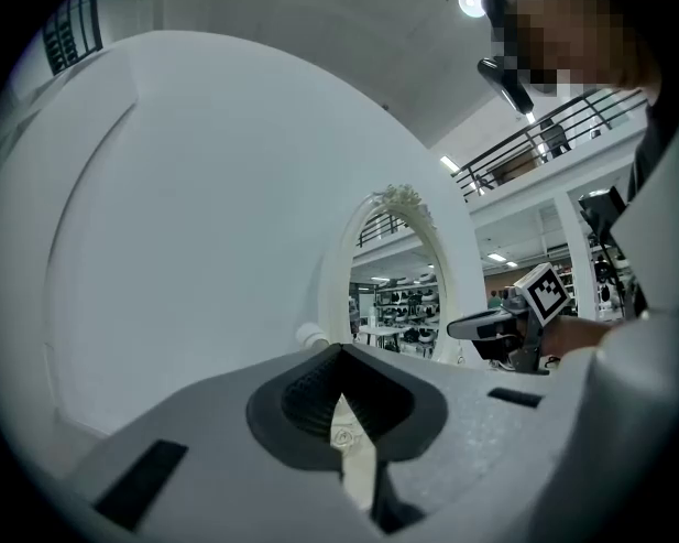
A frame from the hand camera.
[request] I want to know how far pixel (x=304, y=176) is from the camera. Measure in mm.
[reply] It's roughly 398mm from the lens.
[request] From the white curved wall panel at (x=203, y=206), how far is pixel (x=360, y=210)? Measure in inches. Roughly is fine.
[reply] Roughly 14in in a straight line.
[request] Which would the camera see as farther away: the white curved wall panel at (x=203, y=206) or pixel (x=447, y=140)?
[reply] Pixel (x=447, y=140), I'd say.
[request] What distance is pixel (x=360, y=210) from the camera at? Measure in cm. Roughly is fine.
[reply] Approximately 39cm.
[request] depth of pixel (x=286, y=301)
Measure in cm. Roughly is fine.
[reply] Depth: 33cm.
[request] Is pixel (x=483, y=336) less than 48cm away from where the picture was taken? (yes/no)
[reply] Yes
